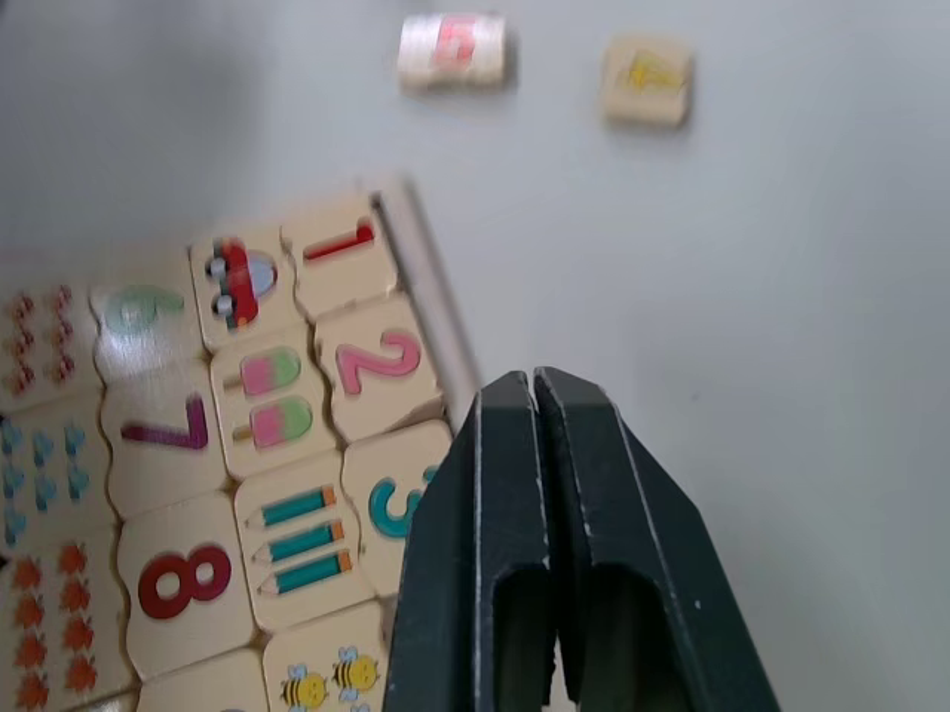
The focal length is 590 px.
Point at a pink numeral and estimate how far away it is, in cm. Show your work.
Location: (354, 359)
Endpoints: (340, 373), (419, 346)
Size in pixels = sqrt((419 - 340)^2 + (373 - 346)^2) = 83 px
Real size ≈ 2.2 cm
Depth = focal length * real size / size in pixels = 590 * 2.2 / 83 = 15.6 cm
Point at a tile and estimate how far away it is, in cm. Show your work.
Location: (180, 552)
Endpoints: (166, 508), (195, 662)
Size in pixels = sqrt((195 - 166)^2 + (662 - 508)^2) = 157 px
Real size ≈ 3.6 cm
Depth = focal length * real size / size in pixels = 590 * 3.6 / 157 = 13.5 cm
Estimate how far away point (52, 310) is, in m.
0.16
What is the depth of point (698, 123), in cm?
18.6
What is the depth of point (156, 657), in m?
0.13
